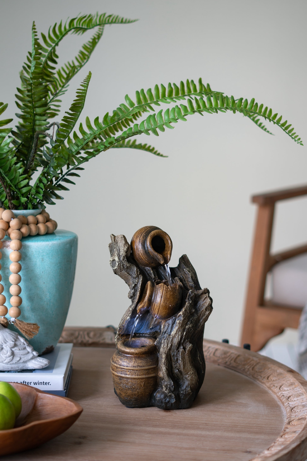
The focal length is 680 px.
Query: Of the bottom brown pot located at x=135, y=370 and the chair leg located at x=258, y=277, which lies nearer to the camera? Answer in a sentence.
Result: The closer one is the bottom brown pot.
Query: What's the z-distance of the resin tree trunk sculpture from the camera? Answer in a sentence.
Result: The resin tree trunk sculpture sits about 40.2 inches away.
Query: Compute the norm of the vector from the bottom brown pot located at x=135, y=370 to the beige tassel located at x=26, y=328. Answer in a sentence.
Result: The distance is about 7.2 inches.
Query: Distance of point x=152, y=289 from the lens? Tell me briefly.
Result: Roughly 40.9 inches from the viewpoint.
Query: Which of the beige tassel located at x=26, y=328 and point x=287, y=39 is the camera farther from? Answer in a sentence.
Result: Point x=287, y=39, it's more distant.
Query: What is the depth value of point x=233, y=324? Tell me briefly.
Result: Roughly 111.1 inches.
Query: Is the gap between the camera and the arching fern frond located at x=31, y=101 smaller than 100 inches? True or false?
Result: true
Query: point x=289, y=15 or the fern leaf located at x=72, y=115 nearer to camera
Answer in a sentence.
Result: The closer one is the fern leaf located at x=72, y=115.
